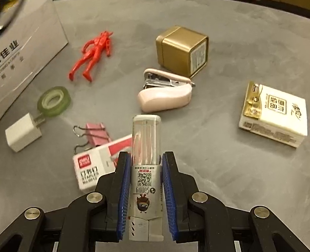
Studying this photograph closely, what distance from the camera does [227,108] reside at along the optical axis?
22.3 cm

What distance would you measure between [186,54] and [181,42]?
20 millimetres

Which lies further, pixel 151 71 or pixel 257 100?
pixel 151 71

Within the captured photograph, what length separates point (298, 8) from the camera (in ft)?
3.469

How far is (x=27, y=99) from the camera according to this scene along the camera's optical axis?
26.9 centimetres

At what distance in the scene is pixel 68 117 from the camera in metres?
0.239

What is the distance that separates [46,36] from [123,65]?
15.3 cm

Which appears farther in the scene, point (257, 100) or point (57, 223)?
point (257, 100)

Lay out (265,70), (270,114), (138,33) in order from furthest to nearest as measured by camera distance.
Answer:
(138,33) → (265,70) → (270,114)

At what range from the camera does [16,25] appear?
22.9 cm

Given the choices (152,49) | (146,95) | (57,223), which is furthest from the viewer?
(152,49)

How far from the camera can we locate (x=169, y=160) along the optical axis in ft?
0.373

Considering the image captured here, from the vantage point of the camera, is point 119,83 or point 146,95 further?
point 119,83

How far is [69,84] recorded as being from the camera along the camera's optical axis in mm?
275

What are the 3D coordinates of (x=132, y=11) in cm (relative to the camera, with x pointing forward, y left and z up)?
(39.7, 4.8, 24.7)

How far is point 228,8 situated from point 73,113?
37.9cm

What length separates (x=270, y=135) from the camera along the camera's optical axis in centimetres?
18.7

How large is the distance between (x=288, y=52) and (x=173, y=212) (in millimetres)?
325

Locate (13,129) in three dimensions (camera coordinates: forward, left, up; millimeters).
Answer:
(209, 172, -9)

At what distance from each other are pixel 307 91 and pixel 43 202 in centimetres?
34.8

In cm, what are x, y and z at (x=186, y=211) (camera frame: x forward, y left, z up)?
(7.8, -1.3, -3.5)

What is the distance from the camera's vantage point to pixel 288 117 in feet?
0.576

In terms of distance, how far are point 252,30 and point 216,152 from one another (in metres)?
0.256
